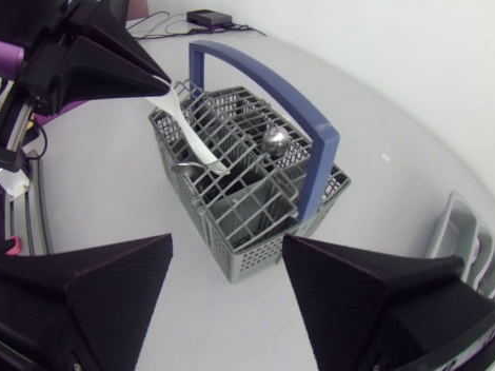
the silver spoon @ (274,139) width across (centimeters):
2.9
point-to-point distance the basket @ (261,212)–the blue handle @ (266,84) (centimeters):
10.6
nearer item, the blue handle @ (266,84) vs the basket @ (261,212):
blue handle
